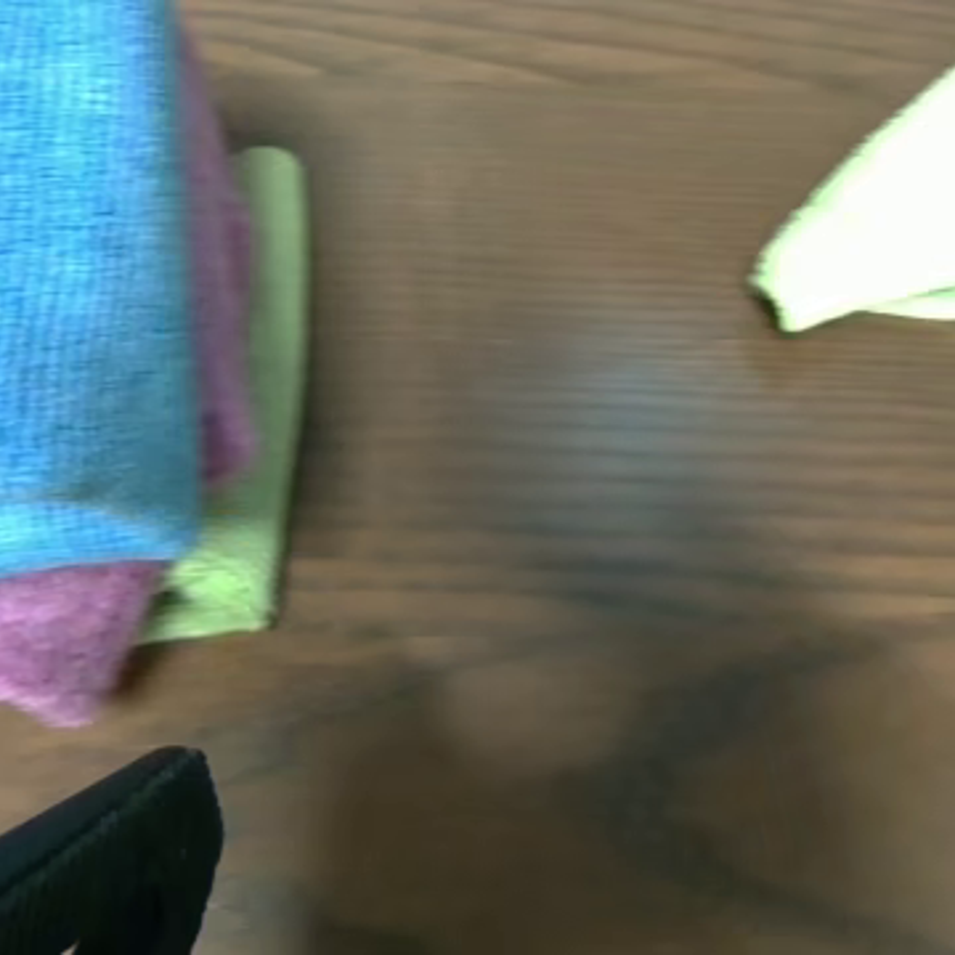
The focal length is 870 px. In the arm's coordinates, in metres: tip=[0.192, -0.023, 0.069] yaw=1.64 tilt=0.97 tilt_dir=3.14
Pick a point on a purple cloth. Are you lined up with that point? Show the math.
Purple cloth: at (19, 640)
Going straight down, the gripper lands at: (543, 858)
Gap right in the image ≈ -0.089 m
Gap up in the image ≈ 0.027 m
Image right, in the arm's axes = (cos(yaw), sin(yaw)) = (cos(1.64), sin(1.64)) = (-0.069, 0.998)
Image up, in the arm's axes = (-sin(yaw), cos(yaw)) = (-0.998, -0.069)
Move = gap right × image right + gap up × image up = -0.089 × (-0.069, 0.998) + 0.027 × (-0.998, -0.069) = (-0.021, -0.091) m
New position = tip + move = (0.192, -0.023) + (-0.021, -0.091) = (0.171, -0.114) m
Distance to move = √((-0.021)² + (-0.091)²) = 0.093 m
Lined up (within 0.02 m)? 0.093 ≥ 0.02, so no
